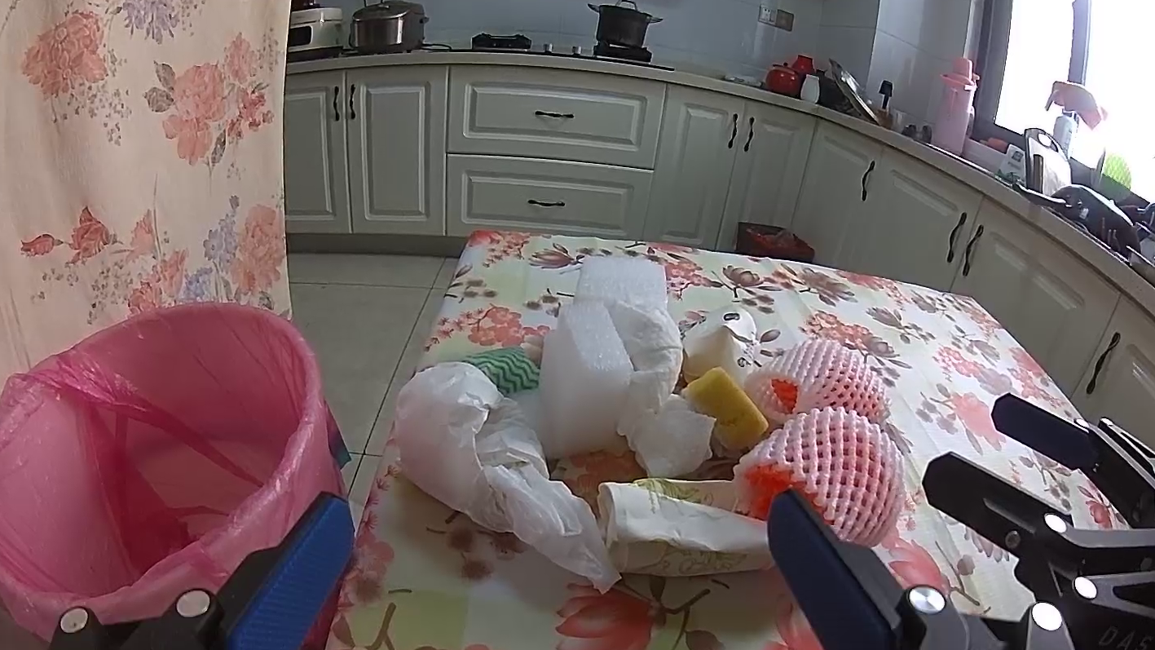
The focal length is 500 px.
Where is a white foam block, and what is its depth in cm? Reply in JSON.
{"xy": [584, 361], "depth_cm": 25.3}
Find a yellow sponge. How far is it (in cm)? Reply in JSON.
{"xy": [715, 395], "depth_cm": 27.8}
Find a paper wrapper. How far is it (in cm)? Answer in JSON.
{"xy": [660, 527], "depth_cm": 21.6}
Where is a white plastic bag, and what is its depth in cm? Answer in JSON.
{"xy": [470, 450], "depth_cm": 22.1}
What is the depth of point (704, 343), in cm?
35.4
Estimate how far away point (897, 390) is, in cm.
39.7
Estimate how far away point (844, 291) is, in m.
0.561
